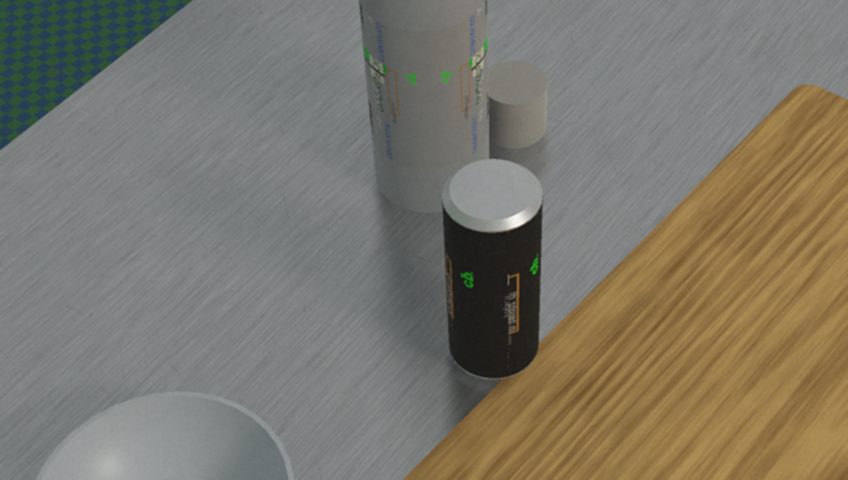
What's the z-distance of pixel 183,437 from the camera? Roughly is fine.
Around 798 mm.
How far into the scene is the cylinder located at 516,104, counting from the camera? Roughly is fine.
It's 939 mm away.
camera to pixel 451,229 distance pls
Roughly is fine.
It's 756 mm away.
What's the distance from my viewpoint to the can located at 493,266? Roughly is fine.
It's 760 mm away.
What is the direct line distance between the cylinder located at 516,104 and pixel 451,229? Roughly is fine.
Close to 207 mm.
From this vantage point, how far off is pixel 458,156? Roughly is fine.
It's about 900 mm away.
